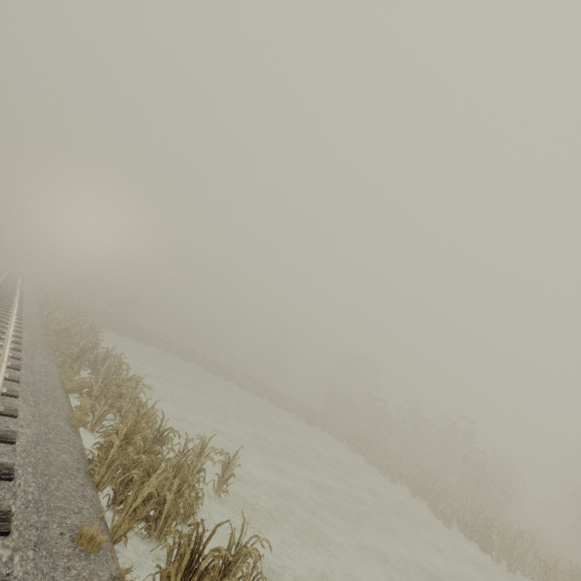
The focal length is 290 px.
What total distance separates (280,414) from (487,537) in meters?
22.1

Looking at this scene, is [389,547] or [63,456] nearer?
[63,456]

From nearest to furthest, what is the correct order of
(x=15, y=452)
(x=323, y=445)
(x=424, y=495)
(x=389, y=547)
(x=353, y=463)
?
(x=15, y=452) < (x=389, y=547) < (x=424, y=495) < (x=353, y=463) < (x=323, y=445)

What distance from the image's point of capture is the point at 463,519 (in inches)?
639

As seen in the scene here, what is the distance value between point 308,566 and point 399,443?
33.2 m

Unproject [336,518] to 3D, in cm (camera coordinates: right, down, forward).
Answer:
(185, 922, 1173)

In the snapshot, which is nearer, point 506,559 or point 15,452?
point 15,452

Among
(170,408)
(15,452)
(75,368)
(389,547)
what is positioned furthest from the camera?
(170,408)

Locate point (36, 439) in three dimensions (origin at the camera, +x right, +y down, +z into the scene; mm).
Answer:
(-5336, 3141, 6109)

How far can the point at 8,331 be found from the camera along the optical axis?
12602mm

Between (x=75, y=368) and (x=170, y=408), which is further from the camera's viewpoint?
(x=170, y=408)

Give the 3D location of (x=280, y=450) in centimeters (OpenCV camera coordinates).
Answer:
(-62, 1035, 1877)

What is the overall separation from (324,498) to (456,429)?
2801 cm

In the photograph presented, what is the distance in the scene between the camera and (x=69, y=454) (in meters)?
6.29

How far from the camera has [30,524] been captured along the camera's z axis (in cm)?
402

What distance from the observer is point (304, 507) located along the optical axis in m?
11.5

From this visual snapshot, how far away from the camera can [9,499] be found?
4.22 meters

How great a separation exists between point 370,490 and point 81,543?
19187 mm

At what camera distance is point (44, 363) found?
37.4 feet

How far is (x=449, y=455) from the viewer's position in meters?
32.9

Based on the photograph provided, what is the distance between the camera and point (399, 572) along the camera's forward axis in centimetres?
962

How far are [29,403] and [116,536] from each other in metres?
4.39
